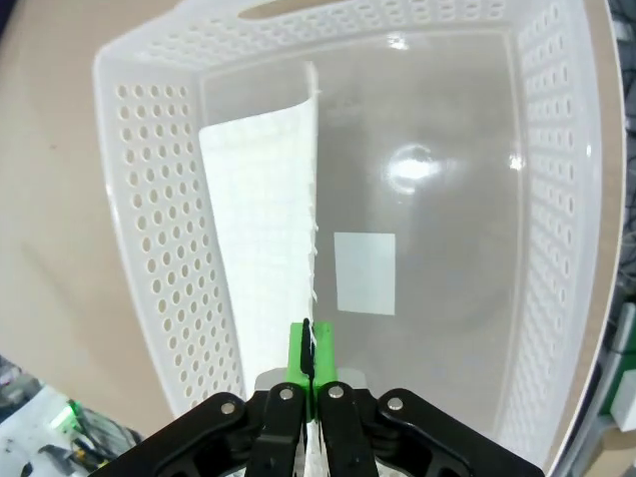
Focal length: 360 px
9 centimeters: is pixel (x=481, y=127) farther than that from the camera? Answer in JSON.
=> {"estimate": true}
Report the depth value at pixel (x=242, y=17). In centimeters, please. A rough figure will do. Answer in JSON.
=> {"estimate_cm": 14}
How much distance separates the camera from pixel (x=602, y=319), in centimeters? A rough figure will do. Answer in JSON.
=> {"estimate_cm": 17}
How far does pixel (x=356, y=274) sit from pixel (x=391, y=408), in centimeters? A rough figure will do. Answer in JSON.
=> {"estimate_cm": 13}
